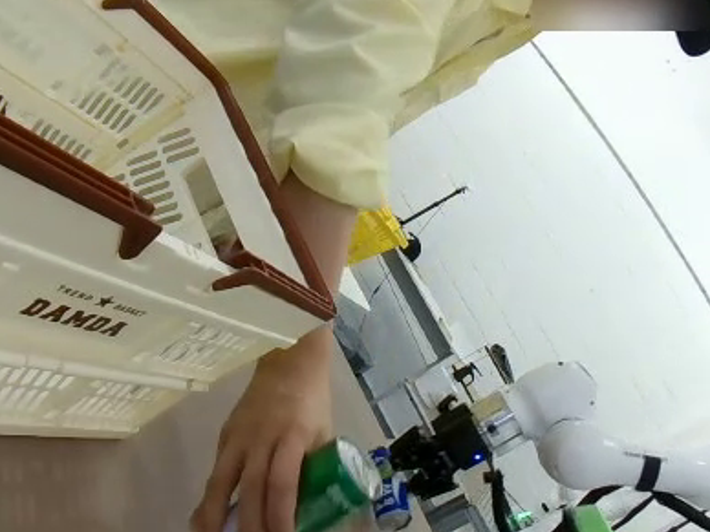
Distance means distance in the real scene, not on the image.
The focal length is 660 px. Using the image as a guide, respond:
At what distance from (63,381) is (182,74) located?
29.1 centimetres

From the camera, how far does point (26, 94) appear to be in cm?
46.6

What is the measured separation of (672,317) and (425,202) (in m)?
1.702

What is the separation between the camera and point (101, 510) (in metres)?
0.447

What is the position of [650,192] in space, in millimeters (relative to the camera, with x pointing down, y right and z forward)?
(-484, 1802, 3796)

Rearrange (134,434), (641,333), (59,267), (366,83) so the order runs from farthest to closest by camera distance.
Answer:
1. (641,333)
2. (366,83)
3. (134,434)
4. (59,267)

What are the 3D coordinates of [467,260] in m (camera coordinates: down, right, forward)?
(-0.041, 0.698, 4.089)

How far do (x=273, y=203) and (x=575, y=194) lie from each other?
12.343ft

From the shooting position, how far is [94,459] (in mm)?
475

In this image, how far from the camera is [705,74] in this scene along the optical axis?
3.794 meters

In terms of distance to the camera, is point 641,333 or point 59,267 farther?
point 641,333

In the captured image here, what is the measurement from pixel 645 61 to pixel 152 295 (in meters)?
4.357

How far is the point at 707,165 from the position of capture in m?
3.704

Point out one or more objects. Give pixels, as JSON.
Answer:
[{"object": "green can", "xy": [311, 507]}]

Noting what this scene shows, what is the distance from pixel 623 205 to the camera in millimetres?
3838

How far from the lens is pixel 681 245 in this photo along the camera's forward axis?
12.071ft

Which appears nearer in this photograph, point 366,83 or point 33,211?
point 33,211

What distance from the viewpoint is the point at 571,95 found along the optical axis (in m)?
4.058
